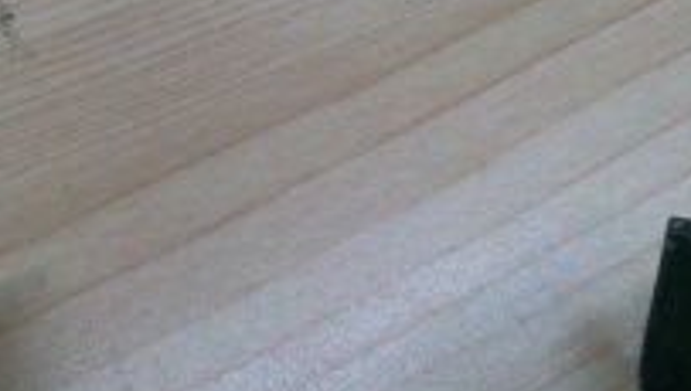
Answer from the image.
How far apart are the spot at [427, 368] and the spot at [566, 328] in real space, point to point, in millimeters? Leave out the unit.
20
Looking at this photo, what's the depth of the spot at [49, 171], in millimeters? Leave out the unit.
107
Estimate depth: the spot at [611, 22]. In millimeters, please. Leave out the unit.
134
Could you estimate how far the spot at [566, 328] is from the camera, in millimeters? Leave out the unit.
106
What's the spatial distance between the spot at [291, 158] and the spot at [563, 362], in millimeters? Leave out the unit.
48
